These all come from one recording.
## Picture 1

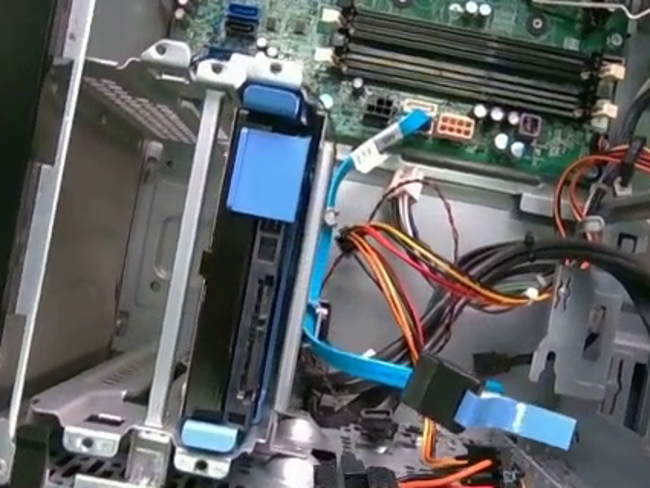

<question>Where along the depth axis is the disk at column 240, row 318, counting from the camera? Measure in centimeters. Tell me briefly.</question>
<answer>About 19.3 centimetres.</answer>
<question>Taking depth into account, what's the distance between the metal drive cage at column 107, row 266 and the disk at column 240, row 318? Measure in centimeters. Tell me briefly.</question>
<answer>About 14.4 centimetres, straight-line.</answer>
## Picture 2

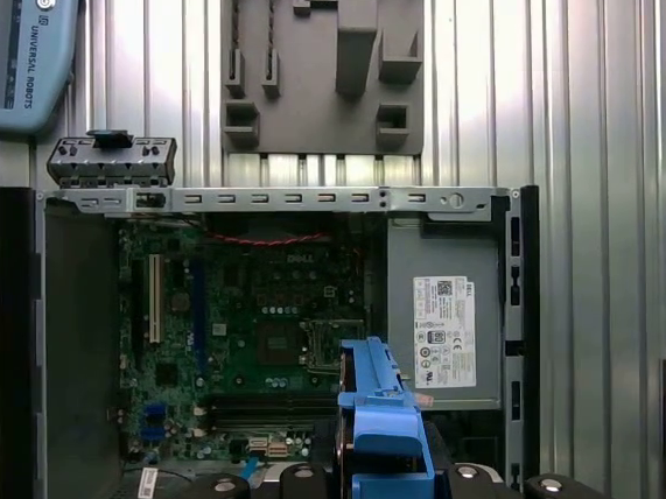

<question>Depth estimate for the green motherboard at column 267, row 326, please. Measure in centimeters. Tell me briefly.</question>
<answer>Somewhere near 45.8 centimetres.</answer>
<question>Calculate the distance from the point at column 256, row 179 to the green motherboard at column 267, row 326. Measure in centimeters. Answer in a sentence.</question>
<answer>The distance is about 15.2 centimetres.</answer>
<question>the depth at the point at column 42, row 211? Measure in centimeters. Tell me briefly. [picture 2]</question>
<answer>Roughly 31.4 centimetres.</answer>
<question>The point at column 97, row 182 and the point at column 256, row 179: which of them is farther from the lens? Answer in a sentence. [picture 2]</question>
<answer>The farther one is the point at column 256, row 179.</answer>
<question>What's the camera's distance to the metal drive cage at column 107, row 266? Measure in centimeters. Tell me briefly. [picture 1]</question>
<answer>Somewhere near 30.8 centimetres.</answer>
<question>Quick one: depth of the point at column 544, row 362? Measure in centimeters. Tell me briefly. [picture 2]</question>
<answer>Roughly 47.0 centimetres.</answer>
